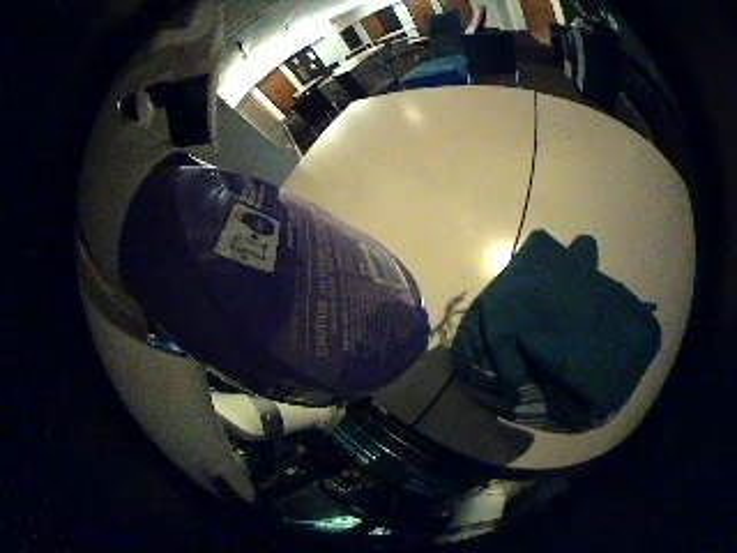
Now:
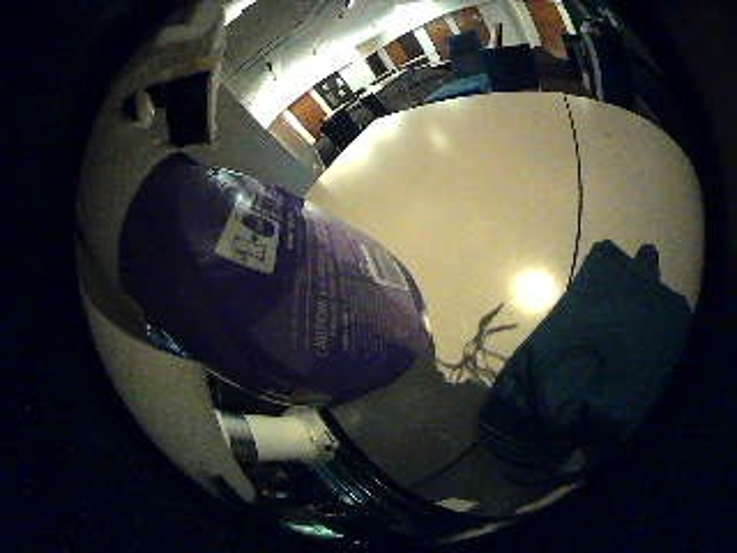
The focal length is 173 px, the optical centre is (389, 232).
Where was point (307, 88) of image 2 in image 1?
[277, 64]
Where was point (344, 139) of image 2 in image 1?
[316, 117]
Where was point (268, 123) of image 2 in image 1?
[236, 103]
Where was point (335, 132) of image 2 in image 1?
[307, 110]
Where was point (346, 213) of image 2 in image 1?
[331, 198]
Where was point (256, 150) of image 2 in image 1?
[228, 134]
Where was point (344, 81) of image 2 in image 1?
[316, 55]
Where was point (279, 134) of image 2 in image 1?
[248, 113]
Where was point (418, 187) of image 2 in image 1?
[395, 176]
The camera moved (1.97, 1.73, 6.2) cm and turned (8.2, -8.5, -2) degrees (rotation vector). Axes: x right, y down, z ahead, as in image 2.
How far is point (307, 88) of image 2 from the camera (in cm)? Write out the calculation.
In image 1: (277, 64)
Lens distortion: too large to triangulate
Depth ≈ 389.4 cm
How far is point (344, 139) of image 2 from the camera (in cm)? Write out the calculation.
In image 1: (316, 117)
Lens distortion: too large to triangulate
Depth ≈ 205.1 cm
